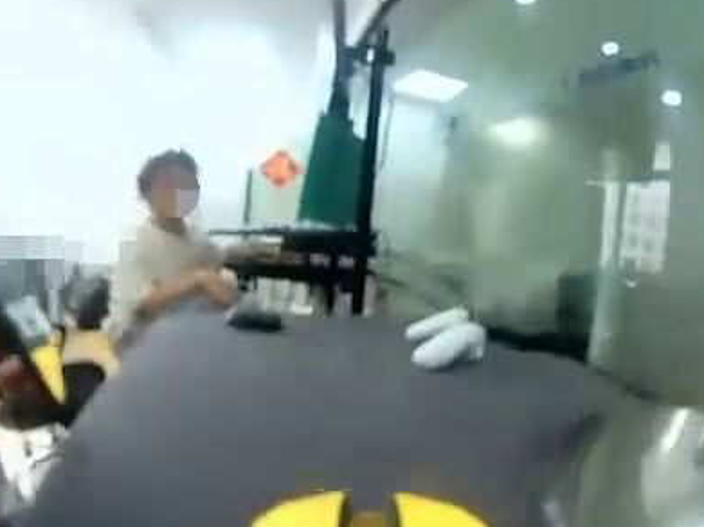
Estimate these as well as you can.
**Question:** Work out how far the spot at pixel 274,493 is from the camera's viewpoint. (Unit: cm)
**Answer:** about 21.9 cm

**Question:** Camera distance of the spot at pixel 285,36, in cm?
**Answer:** about 305.4 cm

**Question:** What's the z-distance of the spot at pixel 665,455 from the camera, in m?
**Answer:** about 0.142 m

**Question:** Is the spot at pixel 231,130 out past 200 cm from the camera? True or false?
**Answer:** true

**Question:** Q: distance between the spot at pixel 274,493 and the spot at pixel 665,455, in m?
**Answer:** about 0.256 m

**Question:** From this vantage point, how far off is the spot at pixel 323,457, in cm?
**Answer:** about 27.0 cm

